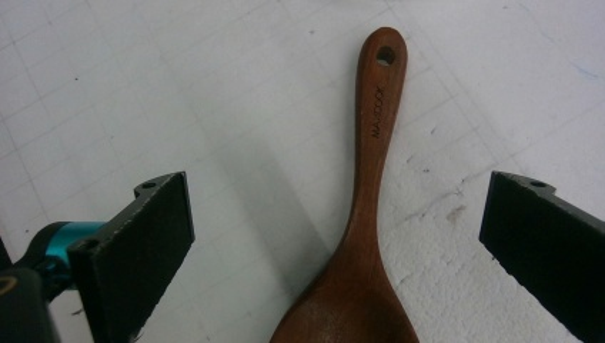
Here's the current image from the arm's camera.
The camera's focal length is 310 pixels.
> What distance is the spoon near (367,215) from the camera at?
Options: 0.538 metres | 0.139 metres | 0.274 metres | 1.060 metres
0.139 metres
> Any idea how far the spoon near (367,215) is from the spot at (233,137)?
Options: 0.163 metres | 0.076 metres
0.076 metres
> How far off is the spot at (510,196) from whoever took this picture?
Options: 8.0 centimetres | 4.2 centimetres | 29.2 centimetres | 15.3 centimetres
8.0 centimetres
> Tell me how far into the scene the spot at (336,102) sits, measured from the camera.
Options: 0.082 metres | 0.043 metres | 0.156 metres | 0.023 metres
0.156 metres
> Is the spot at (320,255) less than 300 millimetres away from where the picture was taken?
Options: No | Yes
Yes
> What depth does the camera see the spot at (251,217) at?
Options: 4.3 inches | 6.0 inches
6.0 inches
